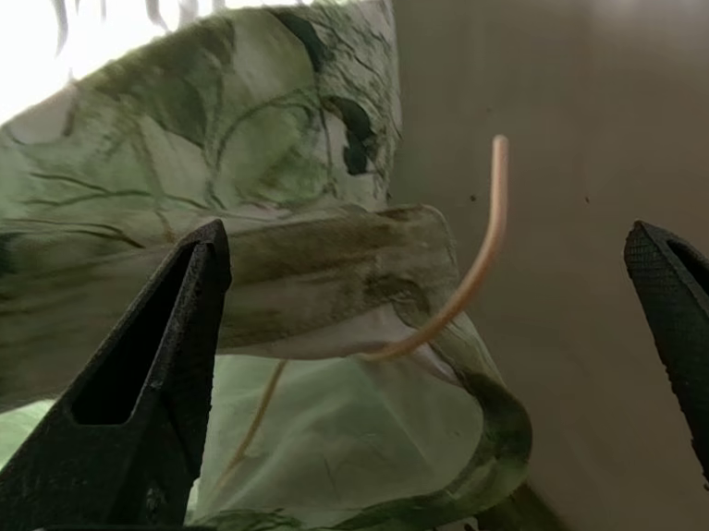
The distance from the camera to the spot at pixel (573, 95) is 27.5 centimetres.
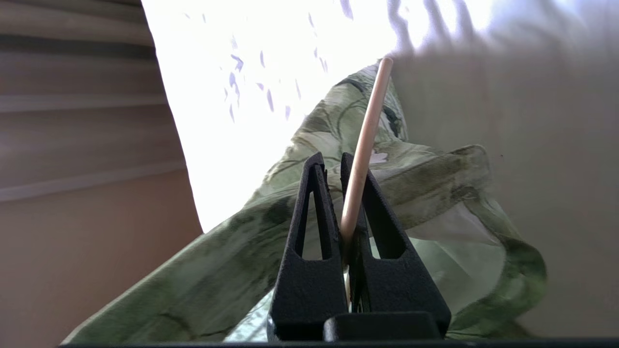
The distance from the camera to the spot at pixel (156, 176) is 156.7 centimetres.
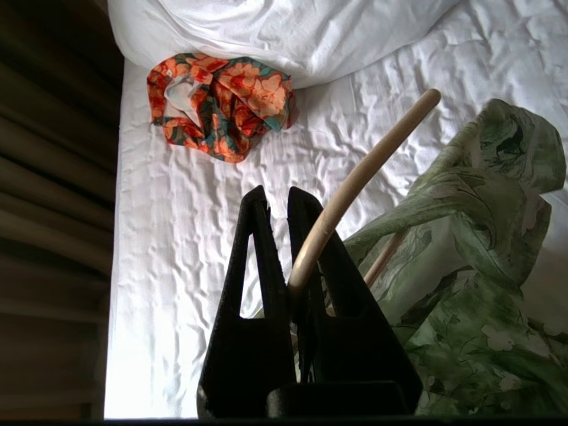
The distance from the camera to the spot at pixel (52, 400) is 150.2 centimetres.
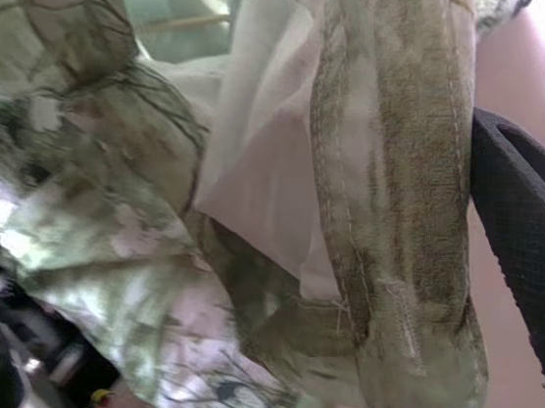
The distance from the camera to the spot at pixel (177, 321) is 40.3 centimetres.
